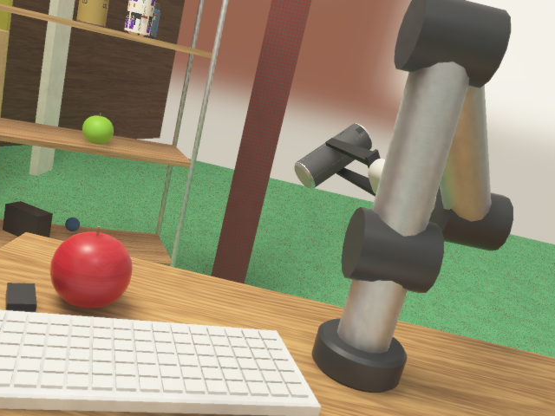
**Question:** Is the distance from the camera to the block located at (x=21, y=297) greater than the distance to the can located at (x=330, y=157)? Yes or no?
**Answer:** no

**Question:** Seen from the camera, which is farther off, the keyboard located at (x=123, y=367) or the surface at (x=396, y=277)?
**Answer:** the surface at (x=396, y=277)

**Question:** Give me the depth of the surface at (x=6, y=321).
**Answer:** 47.9 centimeters

